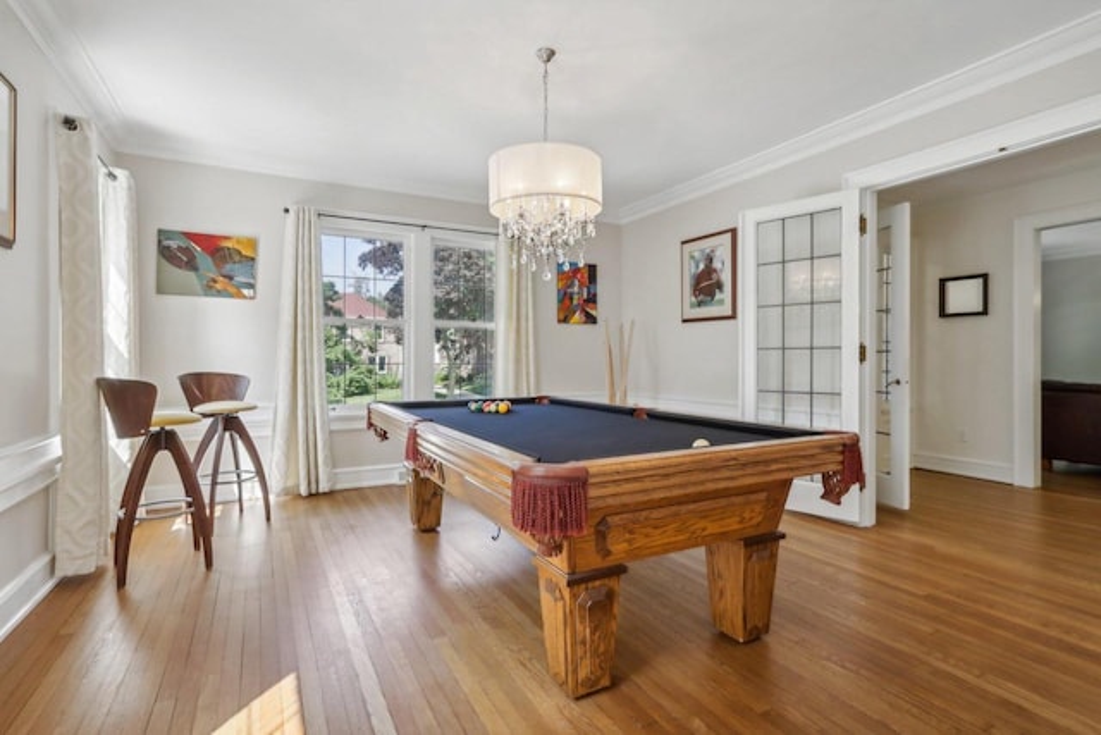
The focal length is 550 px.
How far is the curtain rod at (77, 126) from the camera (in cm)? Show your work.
Endpoints: (62, 115), (118, 179)
Real span ~ 41.4 cm
Apparent span = sqrt((118 - 62)**2 + (179 - 115)**2) = 85 px
Distance = focal length * real span / apparent span = 550 * 41.4 / 85 = 267.9 cm
